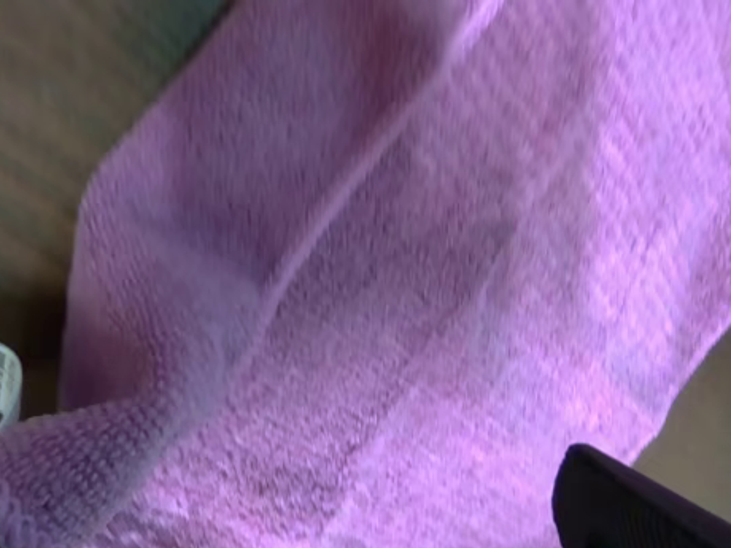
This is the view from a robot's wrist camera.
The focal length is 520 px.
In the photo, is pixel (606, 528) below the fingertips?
yes
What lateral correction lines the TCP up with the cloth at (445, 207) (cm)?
right by 3.9 cm
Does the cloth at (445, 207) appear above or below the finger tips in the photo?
above
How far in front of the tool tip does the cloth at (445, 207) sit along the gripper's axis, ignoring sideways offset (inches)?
2.9 in
